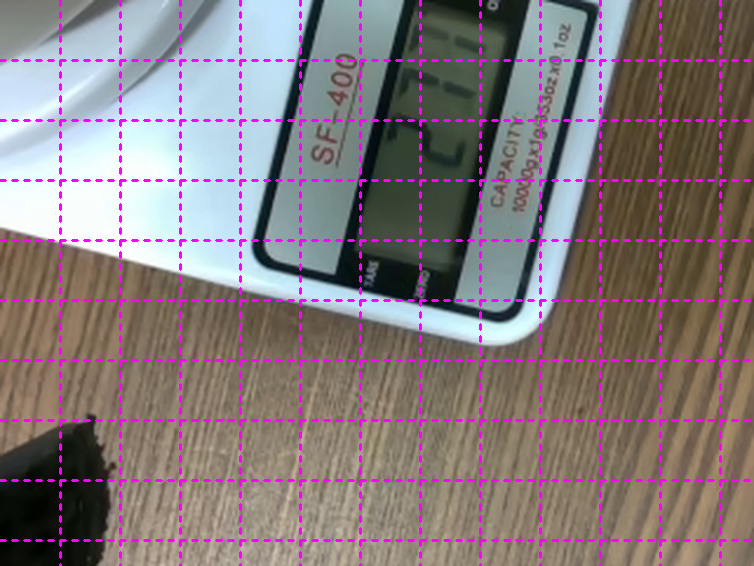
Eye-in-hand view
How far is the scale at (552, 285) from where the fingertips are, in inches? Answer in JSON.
{"answer_in": 2.6}
